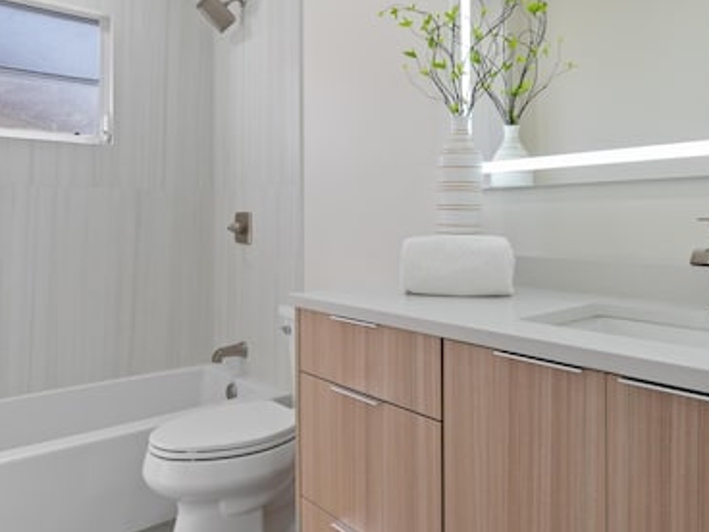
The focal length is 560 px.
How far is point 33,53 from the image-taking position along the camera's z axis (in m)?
2.56

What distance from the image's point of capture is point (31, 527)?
6.40ft

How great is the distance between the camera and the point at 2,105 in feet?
8.14

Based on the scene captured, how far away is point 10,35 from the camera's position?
250cm

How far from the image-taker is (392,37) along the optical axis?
1.91 meters

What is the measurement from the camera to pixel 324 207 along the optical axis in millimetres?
2269

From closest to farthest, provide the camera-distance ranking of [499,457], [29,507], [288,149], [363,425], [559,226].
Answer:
[499,457] < [363,425] < [559,226] < [29,507] < [288,149]

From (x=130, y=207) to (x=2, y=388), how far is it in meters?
0.97

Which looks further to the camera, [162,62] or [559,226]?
[162,62]

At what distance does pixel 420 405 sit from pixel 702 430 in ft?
1.61

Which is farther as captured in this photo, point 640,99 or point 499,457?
point 640,99

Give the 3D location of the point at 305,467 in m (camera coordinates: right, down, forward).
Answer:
(-0.12, 0.49, 1.41)

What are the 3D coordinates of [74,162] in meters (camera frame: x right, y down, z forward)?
(-1.31, -0.49, 2.63)

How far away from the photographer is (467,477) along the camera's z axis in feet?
3.27

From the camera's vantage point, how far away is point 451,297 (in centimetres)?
131

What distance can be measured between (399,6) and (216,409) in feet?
5.14

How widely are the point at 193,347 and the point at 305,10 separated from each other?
1791mm

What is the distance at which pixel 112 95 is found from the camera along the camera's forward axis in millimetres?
2719

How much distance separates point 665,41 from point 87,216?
8.08 feet

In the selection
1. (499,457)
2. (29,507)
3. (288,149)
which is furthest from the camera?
(288,149)

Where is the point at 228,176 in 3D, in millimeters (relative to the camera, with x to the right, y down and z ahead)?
(-658, -474, 2936)

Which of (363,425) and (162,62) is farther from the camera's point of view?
(162,62)

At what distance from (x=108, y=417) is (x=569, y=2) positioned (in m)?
2.56
